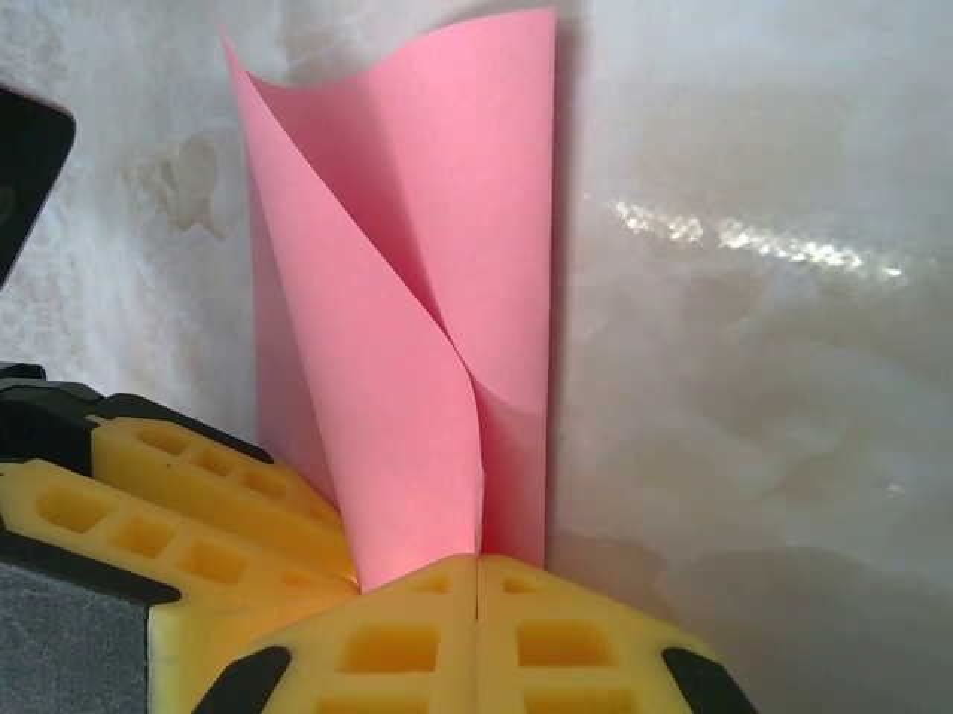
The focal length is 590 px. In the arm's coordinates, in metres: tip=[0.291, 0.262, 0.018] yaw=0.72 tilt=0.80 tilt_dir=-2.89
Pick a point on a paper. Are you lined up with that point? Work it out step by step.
Paper: pixel (402, 177)
Going straight down, the gripper lands at: (518, 563)
Offset right in the picture ≈ -0.016 m
Offset up in the picture ≈ 0.065 m
Picture right, in the arm's axes = (cos(yaw), sin(yaw)) = (cos(0.72), sin(0.72)) = (0.752, 0.659)
Picture up, in the arm's axes = (-sin(yaw), cos(yaw)) = (-0.659, 0.752)
Move = offset right × picture right + offset up × picture up = -0.016 × (0.752, 0.659) + 0.065 × (-0.659, 0.752) = (-0.055, 0.038) m
New position = tip + move = (0.291, 0.262) + (-0.055, 0.038) = (0.236, 0.300) m
Distance to move = √((-0.055)² + 0.038²) = 0.067 m
Lined up (within 0.02 m)? 0.067 ≥ 0.02, so no
